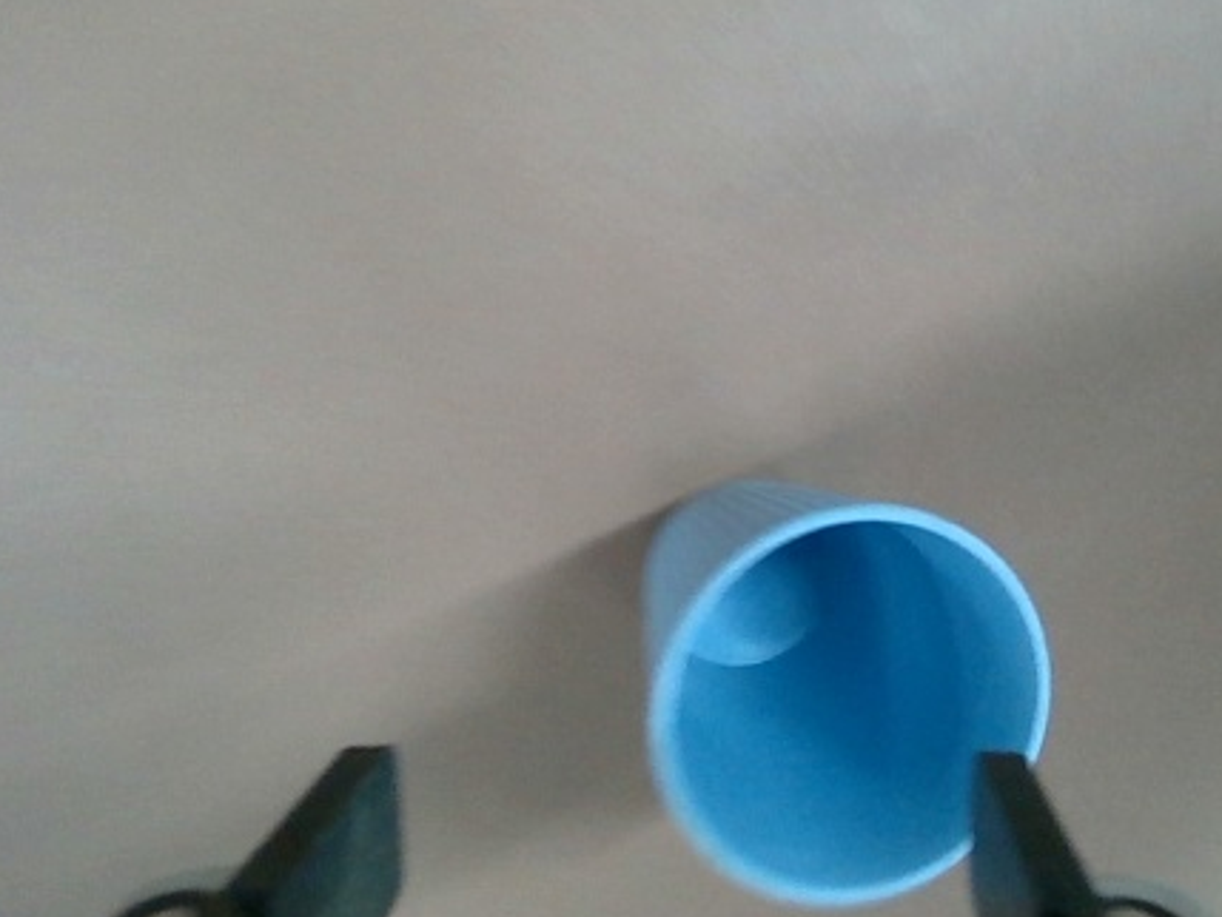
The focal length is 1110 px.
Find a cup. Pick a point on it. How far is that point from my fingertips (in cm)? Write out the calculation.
Where the fingertips would meet: pixel (683, 828), depth ≈ 16.4 cm
Cup: pixel (847, 647), depth ≈ 29.4 cm
Ahead = object depth - fingertip depth = 29.4 - 16.4 = 13.0 cm
Right of the fingertips ≈ 3.6 cm
Down from the fingertips ≈ 0.1 cm
Total distance = sqrt(ahead^2 + right^2 + down^2) = sqrt(13.0^2 + 3.6^2 + 0.1^2) = 13.5 cm
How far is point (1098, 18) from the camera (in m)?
0.32
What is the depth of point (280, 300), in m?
0.28
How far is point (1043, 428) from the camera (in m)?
0.33
